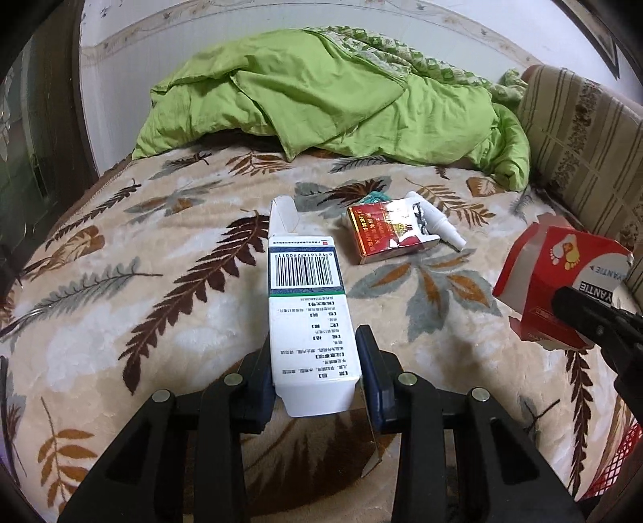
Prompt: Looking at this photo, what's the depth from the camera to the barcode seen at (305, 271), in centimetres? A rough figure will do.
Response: 11 cm

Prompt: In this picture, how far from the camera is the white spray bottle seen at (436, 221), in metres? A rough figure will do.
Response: 0.27 m

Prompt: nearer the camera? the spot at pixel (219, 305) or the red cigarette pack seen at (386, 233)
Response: The spot at pixel (219, 305)

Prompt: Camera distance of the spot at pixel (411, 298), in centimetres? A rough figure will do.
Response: 21 cm

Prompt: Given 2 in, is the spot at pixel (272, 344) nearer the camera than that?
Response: Nope

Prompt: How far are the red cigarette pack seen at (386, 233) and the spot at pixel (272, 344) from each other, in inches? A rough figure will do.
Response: 7 in

